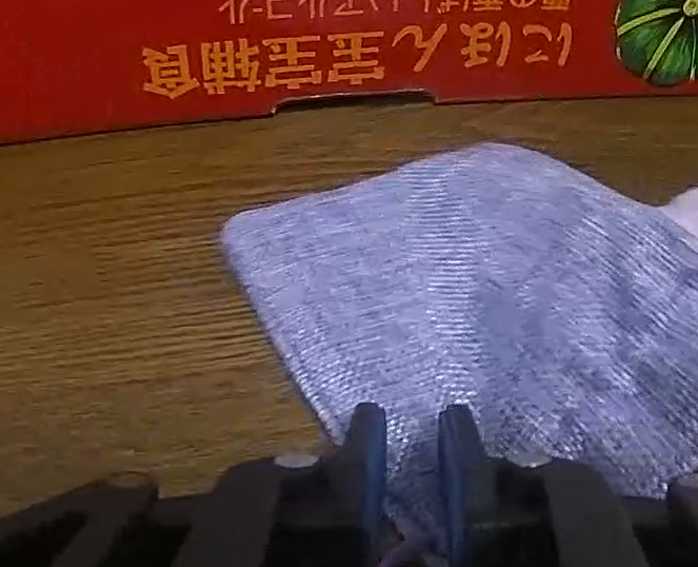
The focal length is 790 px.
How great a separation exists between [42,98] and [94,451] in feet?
0.480

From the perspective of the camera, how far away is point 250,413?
18.6 centimetres

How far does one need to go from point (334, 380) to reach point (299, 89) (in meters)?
0.131

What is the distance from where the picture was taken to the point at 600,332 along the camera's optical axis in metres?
0.158

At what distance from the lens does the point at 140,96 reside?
0.885 feet

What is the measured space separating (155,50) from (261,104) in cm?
4.4

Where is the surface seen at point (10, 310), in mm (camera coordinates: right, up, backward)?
(-99, -9, -216)

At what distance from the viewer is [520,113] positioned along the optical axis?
0.280 m

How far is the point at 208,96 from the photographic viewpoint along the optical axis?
273 mm

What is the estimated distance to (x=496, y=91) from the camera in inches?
11.07

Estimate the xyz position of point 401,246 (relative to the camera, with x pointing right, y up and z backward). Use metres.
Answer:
(0.014, 0.010, -0.204)

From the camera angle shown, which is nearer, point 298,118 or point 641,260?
point 641,260

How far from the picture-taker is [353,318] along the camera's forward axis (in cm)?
19.2

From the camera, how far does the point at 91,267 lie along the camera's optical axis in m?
0.227

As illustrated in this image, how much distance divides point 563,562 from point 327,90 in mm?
224

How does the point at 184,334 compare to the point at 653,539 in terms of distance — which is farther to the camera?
the point at 184,334

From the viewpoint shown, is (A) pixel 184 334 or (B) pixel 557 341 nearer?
(B) pixel 557 341

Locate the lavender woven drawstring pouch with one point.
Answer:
(502,302)
